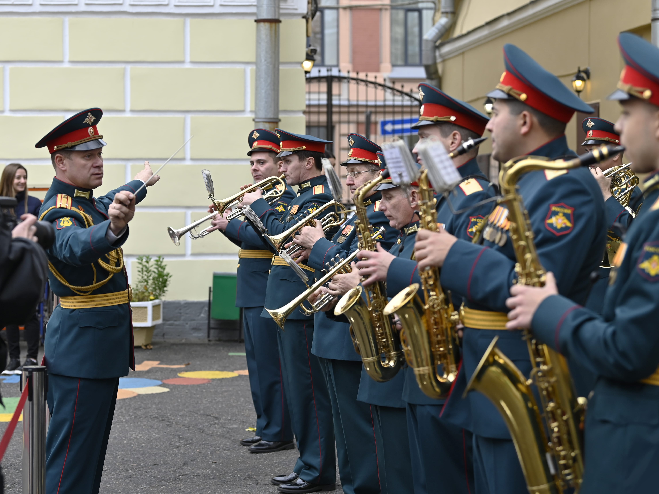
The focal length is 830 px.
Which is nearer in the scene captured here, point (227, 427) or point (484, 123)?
point (484, 123)

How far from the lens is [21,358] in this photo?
28.8 ft

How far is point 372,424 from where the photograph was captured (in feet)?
14.9

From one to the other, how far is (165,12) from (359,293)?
658cm

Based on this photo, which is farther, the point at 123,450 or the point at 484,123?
the point at 123,450

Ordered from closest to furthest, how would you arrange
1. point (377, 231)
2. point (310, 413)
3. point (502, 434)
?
point (502, 434) → point (377, 231) → point (310, 413)

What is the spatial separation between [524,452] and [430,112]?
1679mm

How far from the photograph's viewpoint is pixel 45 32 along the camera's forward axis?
30.6 ft

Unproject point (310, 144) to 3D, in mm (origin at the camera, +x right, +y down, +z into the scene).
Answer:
(-138, -733, 5949)

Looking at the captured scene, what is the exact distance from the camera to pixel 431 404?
343 centimetres

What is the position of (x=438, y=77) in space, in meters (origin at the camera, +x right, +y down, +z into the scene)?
(2.57, -4.01, 19.61)

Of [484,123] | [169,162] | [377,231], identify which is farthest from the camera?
[169,162]

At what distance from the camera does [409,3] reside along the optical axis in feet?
76.4

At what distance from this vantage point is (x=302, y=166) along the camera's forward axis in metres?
5.95

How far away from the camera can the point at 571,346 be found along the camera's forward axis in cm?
232

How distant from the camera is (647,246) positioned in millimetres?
2179

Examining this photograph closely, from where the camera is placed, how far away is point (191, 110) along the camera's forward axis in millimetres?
9540

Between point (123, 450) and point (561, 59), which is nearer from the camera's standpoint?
point (123, 450)

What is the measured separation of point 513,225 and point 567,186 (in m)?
0.28

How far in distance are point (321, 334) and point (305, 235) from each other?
1.95 ft

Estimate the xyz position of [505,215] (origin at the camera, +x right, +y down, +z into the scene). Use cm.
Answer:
(62, -11, 289)

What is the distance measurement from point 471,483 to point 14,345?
587 cm

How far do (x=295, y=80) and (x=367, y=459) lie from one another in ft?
19.7
